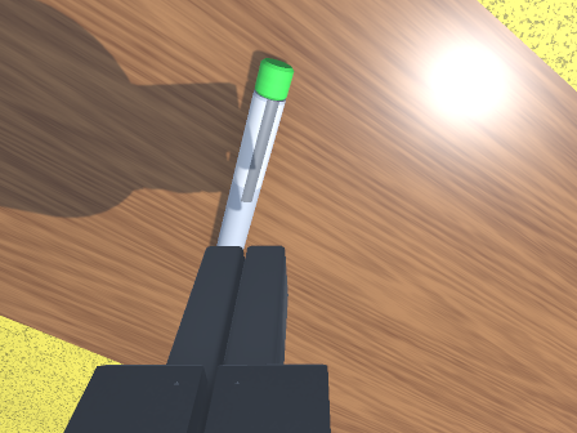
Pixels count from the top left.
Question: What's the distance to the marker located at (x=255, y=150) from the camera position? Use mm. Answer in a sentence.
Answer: I'd estimate 150 mm.

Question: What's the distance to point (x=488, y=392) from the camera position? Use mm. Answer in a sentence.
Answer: I'd estimate 240 mm.

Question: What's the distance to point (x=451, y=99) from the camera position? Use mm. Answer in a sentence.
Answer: I'd estimate 149 mm.

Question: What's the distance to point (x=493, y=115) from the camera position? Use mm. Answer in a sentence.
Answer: I'd estimate 152 mm.

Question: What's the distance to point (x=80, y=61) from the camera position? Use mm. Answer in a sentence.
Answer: I'd estimate 148 mm.

